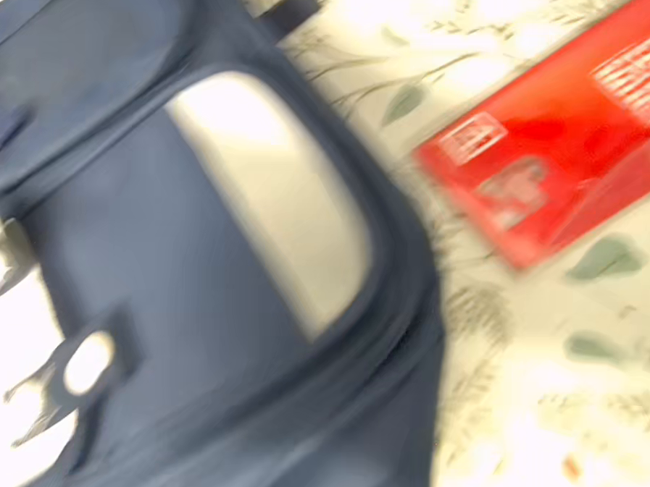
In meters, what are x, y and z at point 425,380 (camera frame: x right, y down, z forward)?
(0.032, 0.045, 0.189)

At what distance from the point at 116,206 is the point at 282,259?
0.073 m

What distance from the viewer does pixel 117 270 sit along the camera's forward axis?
0.585ft

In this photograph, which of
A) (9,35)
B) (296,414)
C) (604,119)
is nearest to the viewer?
(296,414)

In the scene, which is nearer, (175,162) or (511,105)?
(175,162)

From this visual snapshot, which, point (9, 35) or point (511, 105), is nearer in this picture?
point (9, 35)

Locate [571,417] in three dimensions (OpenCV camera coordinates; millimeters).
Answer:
(98, 70, 247)

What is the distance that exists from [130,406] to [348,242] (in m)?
0.095

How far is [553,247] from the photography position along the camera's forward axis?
0.271 meters

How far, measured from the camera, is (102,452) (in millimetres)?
157

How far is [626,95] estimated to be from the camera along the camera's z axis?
0.951ft

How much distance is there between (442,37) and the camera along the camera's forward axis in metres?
0.314

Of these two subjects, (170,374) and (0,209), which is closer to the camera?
(170,374)

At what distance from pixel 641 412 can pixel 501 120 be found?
0.138 metres

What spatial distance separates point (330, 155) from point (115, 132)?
0.094m

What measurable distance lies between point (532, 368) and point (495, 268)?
1.79 inches

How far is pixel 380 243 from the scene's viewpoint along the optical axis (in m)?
0.185

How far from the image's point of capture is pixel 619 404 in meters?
0.249

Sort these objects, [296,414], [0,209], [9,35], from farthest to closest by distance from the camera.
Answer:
1. [9,35]
2. [0,209]
3. [296,414]

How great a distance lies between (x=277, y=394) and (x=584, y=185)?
187 mm

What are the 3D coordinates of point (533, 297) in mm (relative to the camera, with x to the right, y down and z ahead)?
(90, 23, 265)

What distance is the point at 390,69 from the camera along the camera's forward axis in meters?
0.310

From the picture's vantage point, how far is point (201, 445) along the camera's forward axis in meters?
0.160
